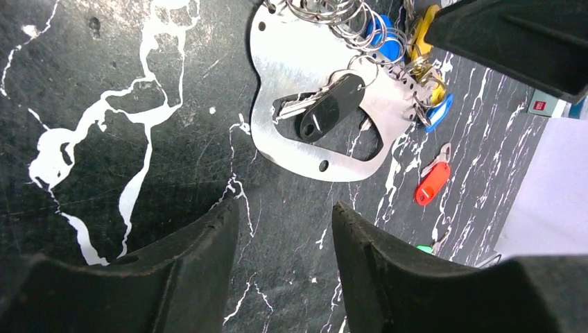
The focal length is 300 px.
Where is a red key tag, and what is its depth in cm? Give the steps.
Pixel: (429, 187)
Endpoints: (417, 203), (447, 164)
Size in pixels = sqrt((447 - 417)^2 + (203 - 164)^2) = 49 px
Real size: about 4.9 cm
Distance = focal length * real size / size in pixels = 300 * 4.9 / 49 = 30.0 cm
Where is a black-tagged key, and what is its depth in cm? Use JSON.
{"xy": [335, 105], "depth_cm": 16.9}
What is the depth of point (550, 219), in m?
0.60
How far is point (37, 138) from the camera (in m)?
0.09
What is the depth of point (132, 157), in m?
0.11
